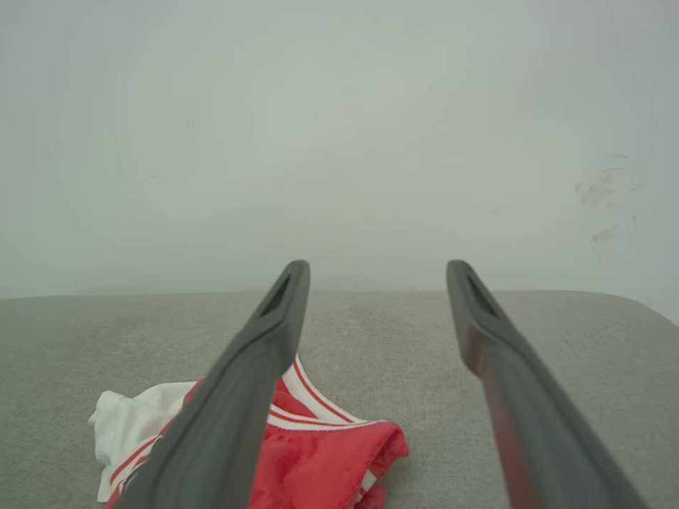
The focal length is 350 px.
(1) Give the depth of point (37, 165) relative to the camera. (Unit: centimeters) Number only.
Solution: 74.6
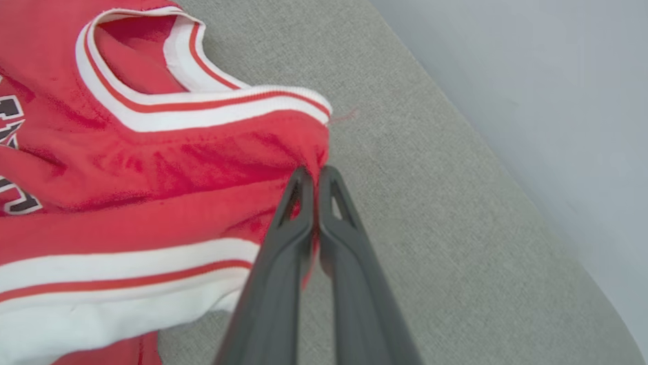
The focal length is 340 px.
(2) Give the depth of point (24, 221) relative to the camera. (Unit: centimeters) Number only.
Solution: 14.5
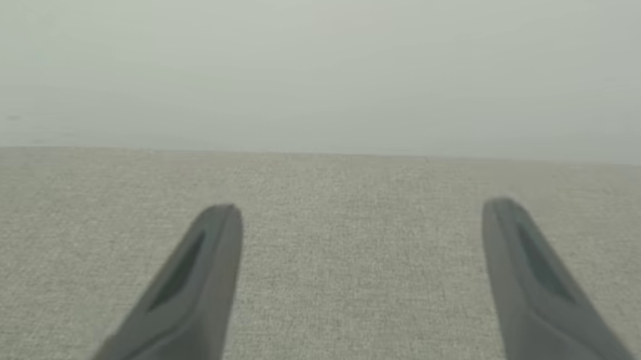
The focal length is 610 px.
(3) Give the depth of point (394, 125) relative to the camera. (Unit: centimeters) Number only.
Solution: 67.0
